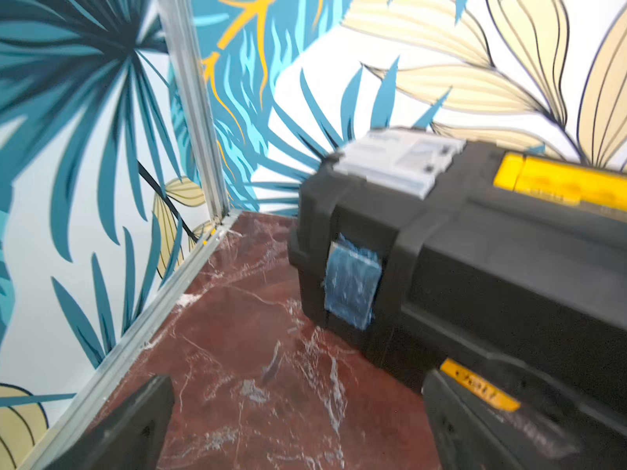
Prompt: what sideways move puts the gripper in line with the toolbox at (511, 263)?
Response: Around 12.6 cm right.

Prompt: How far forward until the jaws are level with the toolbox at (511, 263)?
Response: 6.8 cm forward.

